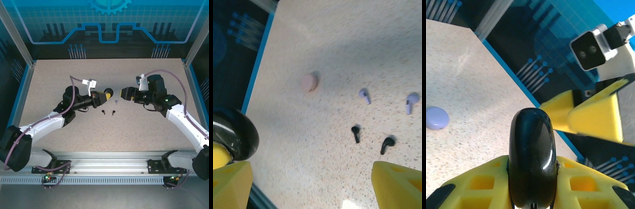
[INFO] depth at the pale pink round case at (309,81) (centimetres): 43.8
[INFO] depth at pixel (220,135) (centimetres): 12.2
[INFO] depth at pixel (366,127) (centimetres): 32.5
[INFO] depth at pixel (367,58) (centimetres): 36.0
